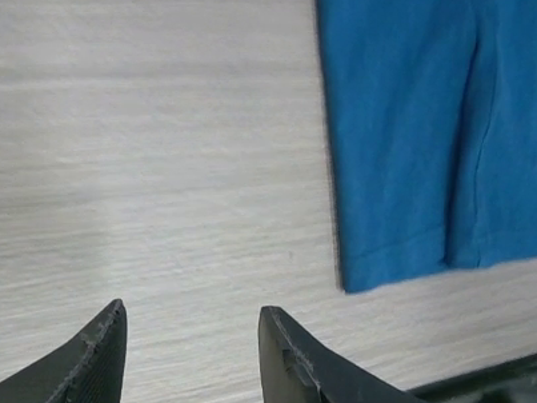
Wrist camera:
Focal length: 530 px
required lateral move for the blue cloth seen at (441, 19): right
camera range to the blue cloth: 0.357m
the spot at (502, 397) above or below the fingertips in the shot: below
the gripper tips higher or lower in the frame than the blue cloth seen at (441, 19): lower
